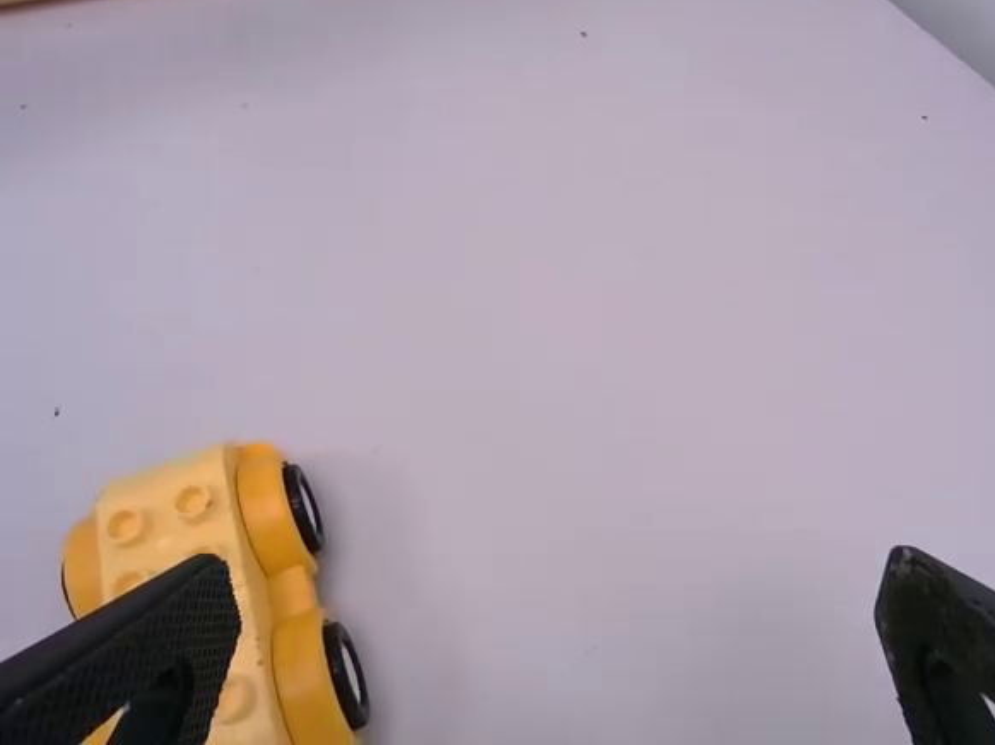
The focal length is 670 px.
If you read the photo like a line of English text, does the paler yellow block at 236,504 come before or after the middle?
before
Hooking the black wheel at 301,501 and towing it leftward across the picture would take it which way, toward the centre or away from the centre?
away from the centre
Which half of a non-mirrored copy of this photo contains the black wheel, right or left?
left
